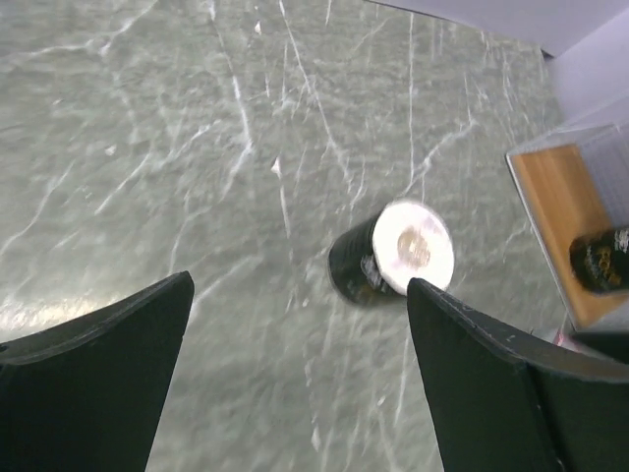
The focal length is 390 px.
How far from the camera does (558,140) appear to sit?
0.649 meters

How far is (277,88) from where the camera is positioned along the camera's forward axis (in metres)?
0.486

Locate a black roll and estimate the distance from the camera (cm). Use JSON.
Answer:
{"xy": [601, 258], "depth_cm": 56.5}

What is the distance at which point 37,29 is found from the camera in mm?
388

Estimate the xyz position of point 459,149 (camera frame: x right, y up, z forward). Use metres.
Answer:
(0.226, 0.137, 0.592)

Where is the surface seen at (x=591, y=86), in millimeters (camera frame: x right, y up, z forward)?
(533, 292, 729)

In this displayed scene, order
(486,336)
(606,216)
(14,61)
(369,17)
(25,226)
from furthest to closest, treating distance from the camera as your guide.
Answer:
(606,216), (369,17), (14,61), (25,226), (486,336)

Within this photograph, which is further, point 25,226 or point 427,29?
point 427,29

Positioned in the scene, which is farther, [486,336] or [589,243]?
[589,243]

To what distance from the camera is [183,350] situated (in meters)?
0.368

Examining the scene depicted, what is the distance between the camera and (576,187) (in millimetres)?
673

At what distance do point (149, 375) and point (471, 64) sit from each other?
2.362 ft

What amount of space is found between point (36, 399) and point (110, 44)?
453 millimetres

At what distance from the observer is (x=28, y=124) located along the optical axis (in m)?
0.363

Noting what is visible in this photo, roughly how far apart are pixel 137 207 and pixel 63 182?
69mm

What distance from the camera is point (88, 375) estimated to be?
0.084 metres

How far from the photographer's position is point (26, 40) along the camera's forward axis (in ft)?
1.248

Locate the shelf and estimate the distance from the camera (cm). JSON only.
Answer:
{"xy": [552, 221], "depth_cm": 62.2}

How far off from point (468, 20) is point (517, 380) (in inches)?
30.61
